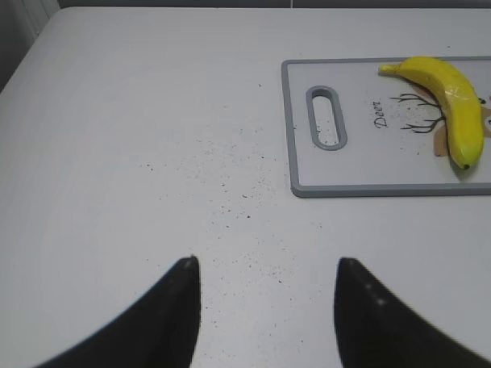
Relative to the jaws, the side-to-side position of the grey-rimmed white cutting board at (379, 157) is 4.9 inches to the right.
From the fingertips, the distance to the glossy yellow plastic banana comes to 16.7 inches.
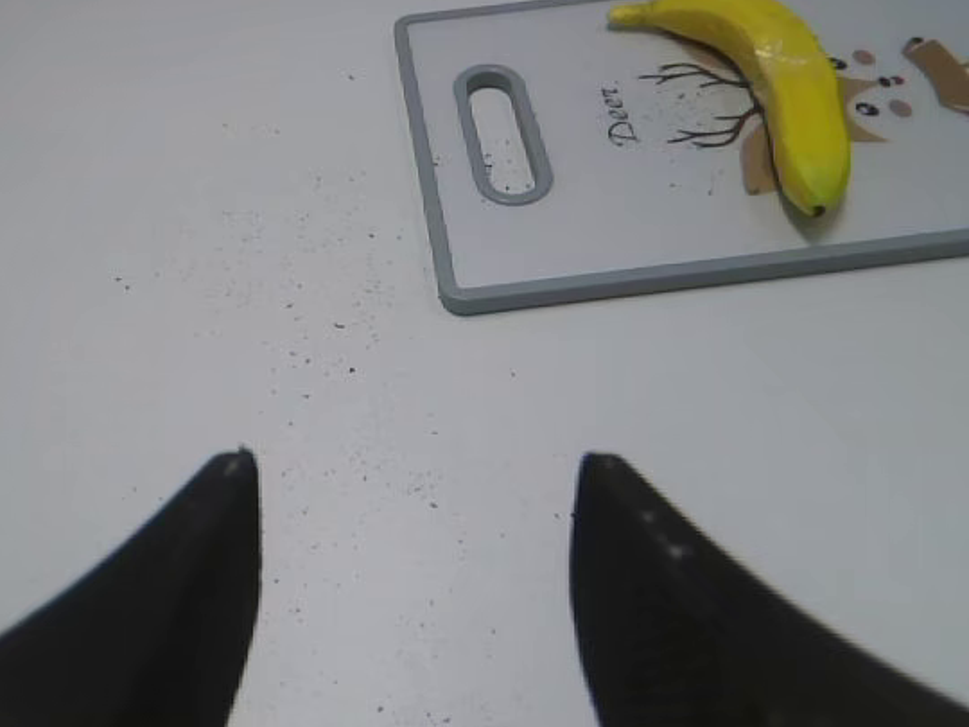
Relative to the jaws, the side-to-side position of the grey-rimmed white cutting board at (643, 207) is 4.6 inches to the right.
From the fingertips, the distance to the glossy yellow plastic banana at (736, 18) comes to 17.2 inches.
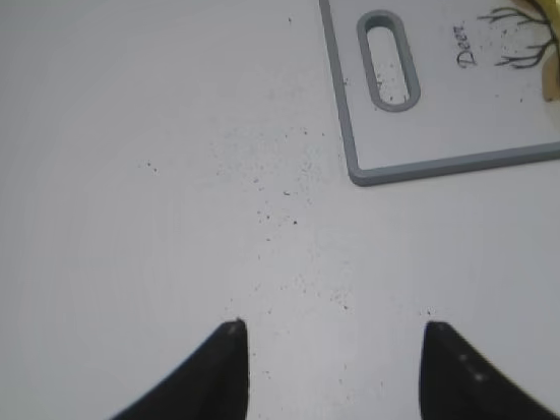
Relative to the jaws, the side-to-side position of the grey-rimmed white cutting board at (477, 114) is 4.5 inches to the right.
